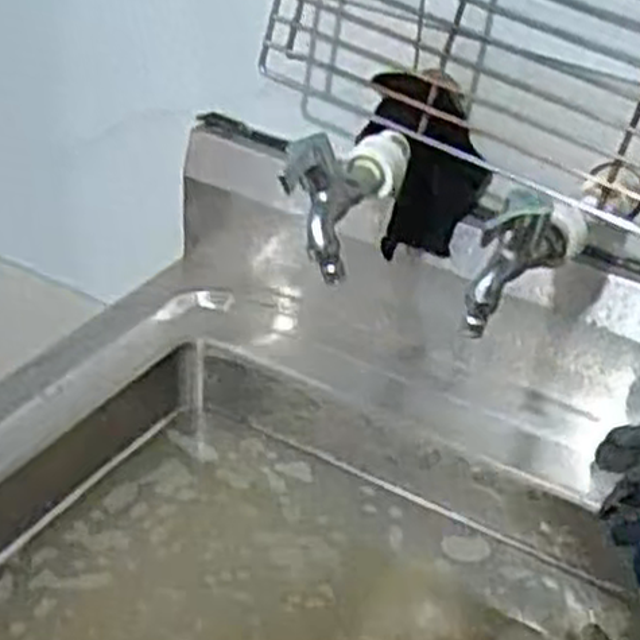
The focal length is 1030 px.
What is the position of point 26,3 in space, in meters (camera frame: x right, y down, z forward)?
(-0.318, -0.343, 1.140)

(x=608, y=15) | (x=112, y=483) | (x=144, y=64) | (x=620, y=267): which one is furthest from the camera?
(x=144, y=64)

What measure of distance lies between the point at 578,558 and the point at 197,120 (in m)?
0.550

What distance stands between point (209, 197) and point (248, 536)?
0.358m

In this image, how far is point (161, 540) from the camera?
33.53 inches

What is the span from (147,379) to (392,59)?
1.235ft

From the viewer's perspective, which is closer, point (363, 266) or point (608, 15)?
point (608, 15)

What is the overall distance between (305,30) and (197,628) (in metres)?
0.466

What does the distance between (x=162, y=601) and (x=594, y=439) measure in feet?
1.251

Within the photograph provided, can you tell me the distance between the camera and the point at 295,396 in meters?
0.938

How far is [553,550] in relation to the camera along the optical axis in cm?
82.2

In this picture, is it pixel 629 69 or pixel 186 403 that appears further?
pixel 186 403

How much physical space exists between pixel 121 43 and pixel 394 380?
0.452 meters

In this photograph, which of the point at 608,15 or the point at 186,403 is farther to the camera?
the point at 186,403

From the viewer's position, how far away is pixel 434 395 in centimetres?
89.9

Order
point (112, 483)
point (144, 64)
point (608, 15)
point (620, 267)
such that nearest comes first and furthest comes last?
point (608, 15) < point (620, 267) < point (112, 483) < point (144, 64)

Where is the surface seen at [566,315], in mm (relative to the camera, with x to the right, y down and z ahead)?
(209, -3, 864)

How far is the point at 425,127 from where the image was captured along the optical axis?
793mm

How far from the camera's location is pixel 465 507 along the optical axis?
34.35 inches

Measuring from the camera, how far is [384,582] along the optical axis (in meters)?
0.837

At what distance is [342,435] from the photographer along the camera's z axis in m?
0.925

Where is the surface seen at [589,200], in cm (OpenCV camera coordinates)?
(20.4, -9.1, 76.9)

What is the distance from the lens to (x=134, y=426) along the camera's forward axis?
980 millimetres
